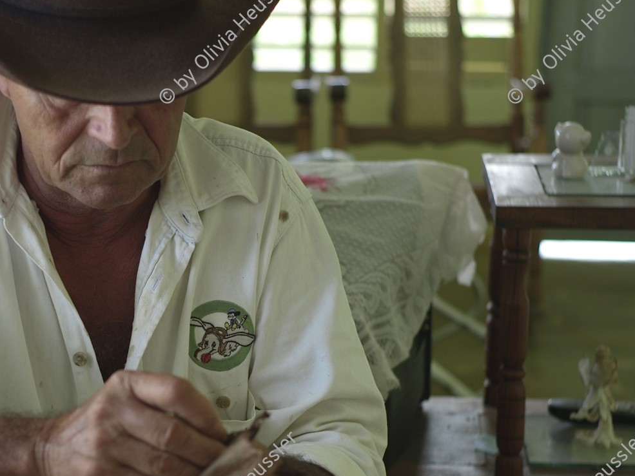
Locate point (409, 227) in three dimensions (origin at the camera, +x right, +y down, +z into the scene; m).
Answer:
(0.19, -0.02, 2.44)

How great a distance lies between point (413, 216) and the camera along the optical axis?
247 cm

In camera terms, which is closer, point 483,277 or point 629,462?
point 629,462

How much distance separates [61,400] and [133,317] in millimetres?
133

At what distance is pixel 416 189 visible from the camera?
2.55 m

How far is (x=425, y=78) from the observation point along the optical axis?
4361mm

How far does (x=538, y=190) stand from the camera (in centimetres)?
219

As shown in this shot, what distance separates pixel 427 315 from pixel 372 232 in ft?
0.92

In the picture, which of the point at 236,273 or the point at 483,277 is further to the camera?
the point at 483,277

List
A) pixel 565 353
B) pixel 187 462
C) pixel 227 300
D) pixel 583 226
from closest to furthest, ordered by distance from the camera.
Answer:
pixel 187 462 < pixel 227 300 < pixel 583 226 < pixel 565 353

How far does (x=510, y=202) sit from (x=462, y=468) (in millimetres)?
523

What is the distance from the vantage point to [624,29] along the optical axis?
4.91 metres

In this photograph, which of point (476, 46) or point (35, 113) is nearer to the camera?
point (35, 113)

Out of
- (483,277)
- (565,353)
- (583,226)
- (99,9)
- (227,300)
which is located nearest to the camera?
(99,9)

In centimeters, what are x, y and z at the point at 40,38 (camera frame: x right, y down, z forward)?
(-28, -20, 117)

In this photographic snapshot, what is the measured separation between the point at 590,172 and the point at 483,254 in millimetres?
2780

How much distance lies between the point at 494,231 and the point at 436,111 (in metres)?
1.85

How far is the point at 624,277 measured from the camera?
4.91m

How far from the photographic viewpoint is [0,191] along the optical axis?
4.39 ft

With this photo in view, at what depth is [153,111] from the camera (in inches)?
48.6

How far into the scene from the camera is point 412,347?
232 cm

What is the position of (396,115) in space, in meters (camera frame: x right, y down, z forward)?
(0.29, -0.46, 4.39)

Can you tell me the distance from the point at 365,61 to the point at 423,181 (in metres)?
2.76
